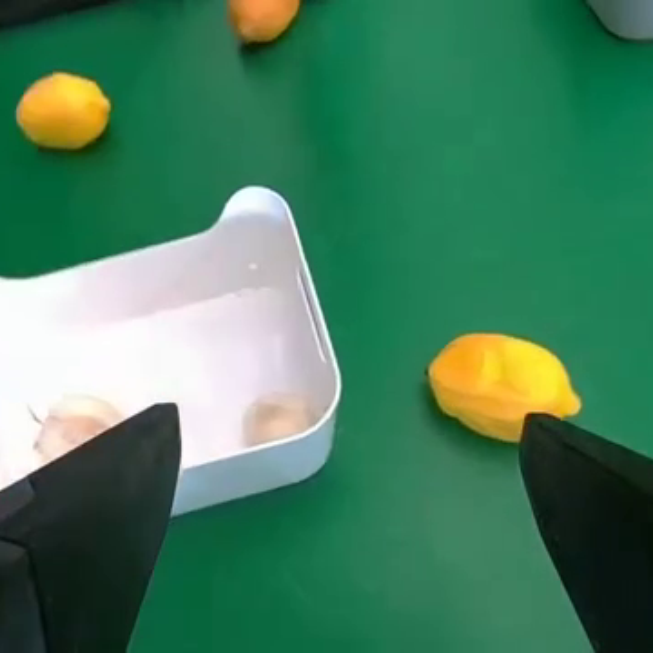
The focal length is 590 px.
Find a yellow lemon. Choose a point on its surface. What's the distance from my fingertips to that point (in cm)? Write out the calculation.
Where the fingertips would meet: pixel (359, 429), depth ≈ 10.9 cm
Yellow lemon: pixel (64, 107), depth ≈ 42.1 cm
Forward = object depth − fingertip depth = 42.1 − 10.9 = 31.2 cm
Right of the fingertips ≈ -18.1 cm
Down from the fingertips ≈ -17.7 cm
Distance = √(forward² + right² + down²) = √(31.2² + (-18.1)² + (-17.7)²) = 40.2 cm
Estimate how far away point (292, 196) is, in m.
0.401
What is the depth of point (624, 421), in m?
0.298
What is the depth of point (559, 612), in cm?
26.1
